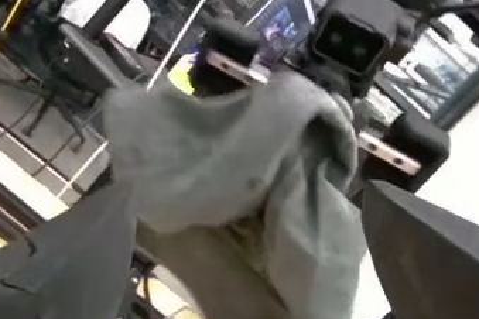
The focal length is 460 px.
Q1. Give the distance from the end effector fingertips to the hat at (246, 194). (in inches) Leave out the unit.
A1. 5.5

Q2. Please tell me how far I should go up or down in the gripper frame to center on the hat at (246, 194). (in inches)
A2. down 2.6

